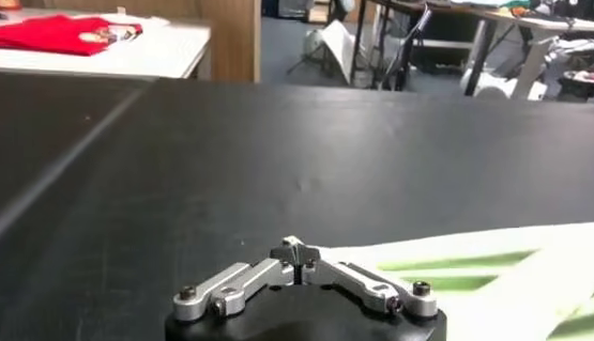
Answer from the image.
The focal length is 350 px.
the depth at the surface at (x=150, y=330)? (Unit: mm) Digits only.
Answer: 187
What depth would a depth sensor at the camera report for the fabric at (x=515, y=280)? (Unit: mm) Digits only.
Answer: 235
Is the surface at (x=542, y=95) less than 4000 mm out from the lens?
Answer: yes
